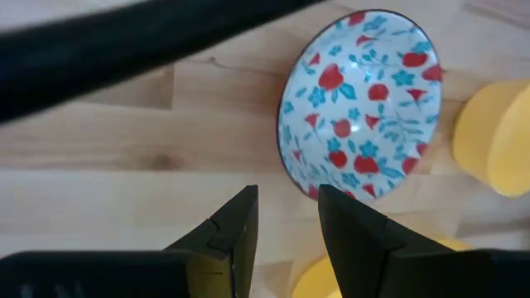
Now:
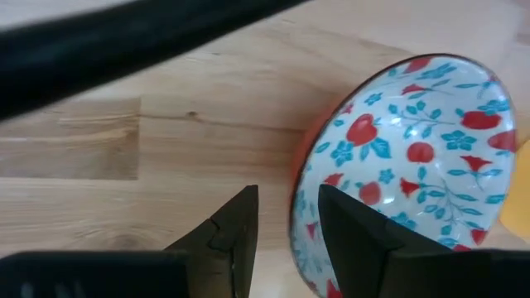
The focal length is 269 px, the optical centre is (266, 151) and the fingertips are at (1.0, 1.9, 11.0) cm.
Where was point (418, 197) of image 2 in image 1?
[379, 128]
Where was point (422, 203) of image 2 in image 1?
[382, 131]
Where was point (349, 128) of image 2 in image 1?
[320, 76]
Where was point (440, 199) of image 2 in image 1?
[395, 127]
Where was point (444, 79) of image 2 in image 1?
[381, 29]
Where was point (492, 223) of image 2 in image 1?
[430, 137]
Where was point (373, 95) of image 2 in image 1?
[334, 47]
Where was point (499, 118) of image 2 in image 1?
[426, 56]
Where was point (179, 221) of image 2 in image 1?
[201, 145]
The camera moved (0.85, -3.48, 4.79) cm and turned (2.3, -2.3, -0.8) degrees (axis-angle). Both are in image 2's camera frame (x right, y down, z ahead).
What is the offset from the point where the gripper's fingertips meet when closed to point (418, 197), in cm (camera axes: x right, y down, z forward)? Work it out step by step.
Match in image 1: (379, 128)
Lens distortion: small
Corrected for the turn = (379, 128) rotated by (-2.3, 2.3, 0.8) degrees = (392, 140)
Disparity in y = 140 - 197 = -57 px
Pixels from centre = 140 - 151 = -11 px
Depth = (focal length · move down - pixels from centre · move ahead) / disparity = (269 · (-3.48) - (-11) · 4.79) / (-57) = (-936.12 - (-52.69)) / (-57) = -883.43 / (-57) = 15.5 cm
Right of the camera = (x - centre x) · depth / focal length = (418 - 266) · 15.5 / 269 = 8.8 cm
Down from the camera = (y - centre y) · depth / focal length = (197 - 151) · 15.5 / 269 = 2.7 cm
Offset = (right, down, depth) - fingertips = (8.8, 2.7, 15.5) - (1.0, 1.9, 11.0) = (7.8, 0.8, 4.5) cm
Between the fingers? no
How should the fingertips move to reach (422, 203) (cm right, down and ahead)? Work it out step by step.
Match in image 1: (382, 131)
Lens distortion: small
Corrected for the turn = (382, 131) rotated by (-2.3, 2.3, 0.8) degrees = (395, 143)
Disparity in y = 143 - 203 = -60 px
Pixels from centre = 143 - 151 = -8 px
Depth = (focal length · move down - pixels from centre · move ahead) / disparity = (269 · (-3.48) - (-8) · 4.79) / (-60) = (-936.12 - (-38.32)) / (-60) = -897.8 / (-60) = 15.0 cm
Right of the camera = (x - centre x) · depth / focal length = (422 - 266) · 15.0 / 269 = 8.7 cm
Down from the camera = (y - centre y) · depth / focal length = (203 - 151) · 15.0 / 269 = 2.9 cm
Offset = (right, down, depth) - fingertips = (8.7, 2.9, 15.0) - (1.0, 1.9, 11.0) = (7.7, 1.0, 4.0) cm
Between the fingers? no
